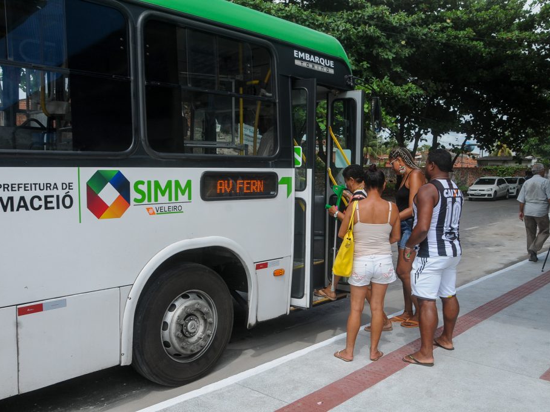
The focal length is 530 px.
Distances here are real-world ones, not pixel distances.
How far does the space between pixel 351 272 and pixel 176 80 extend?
2.19 m

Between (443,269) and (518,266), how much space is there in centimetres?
569

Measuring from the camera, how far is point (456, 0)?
18.9 meters

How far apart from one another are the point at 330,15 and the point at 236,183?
9994mm

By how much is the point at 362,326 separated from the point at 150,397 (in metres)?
2.66

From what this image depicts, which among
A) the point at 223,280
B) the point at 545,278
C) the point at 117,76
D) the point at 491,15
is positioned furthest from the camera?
the point at 491,15

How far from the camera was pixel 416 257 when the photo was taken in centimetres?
479

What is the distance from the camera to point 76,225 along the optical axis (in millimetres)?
3509

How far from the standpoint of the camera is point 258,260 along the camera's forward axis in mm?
4781

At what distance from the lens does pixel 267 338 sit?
221 inches

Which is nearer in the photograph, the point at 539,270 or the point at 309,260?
the point at 309,260

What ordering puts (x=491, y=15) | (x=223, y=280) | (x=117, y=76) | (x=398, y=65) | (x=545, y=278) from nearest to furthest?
(x=117, y=76) < (x=223, y=280) < (x=545, y=278) < (x=398, y=65) < (x=491, y=15)

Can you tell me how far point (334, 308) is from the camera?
6.92m

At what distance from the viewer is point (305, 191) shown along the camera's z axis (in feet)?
17.1

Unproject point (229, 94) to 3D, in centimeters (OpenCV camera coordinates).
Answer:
(-38, -94, 450)

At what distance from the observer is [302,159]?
525cm

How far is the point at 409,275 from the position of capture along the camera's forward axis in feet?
19.4

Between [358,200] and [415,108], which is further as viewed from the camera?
[415,108]

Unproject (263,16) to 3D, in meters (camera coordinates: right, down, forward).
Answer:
(-0.11, -1.77, 4.97)

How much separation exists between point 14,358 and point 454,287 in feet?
12.0

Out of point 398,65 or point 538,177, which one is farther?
point 398,65

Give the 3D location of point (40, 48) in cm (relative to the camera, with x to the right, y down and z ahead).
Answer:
(-148, -99, 336)

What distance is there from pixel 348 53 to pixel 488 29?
933cm
